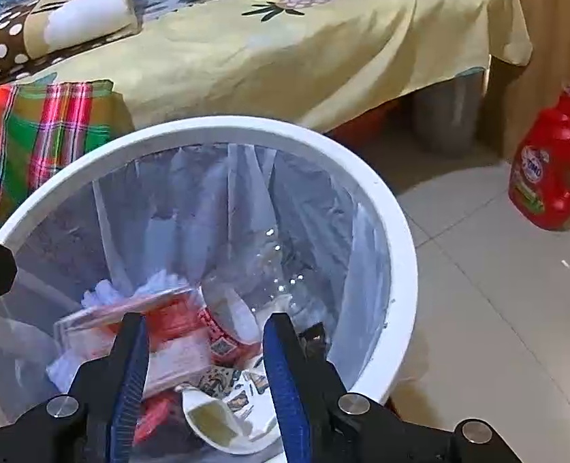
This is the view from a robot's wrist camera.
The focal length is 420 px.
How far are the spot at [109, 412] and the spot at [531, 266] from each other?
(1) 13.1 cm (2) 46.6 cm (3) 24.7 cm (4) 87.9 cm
4

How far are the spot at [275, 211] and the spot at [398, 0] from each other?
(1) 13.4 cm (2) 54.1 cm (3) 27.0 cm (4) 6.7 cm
2

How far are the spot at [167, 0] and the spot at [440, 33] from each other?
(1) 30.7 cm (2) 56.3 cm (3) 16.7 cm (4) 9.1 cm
2

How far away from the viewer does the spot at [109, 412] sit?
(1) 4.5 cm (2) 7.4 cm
2

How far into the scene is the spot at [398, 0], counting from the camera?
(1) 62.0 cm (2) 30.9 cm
1

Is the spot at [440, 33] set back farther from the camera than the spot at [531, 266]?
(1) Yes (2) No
2

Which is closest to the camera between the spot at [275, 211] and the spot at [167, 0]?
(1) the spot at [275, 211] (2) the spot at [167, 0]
1

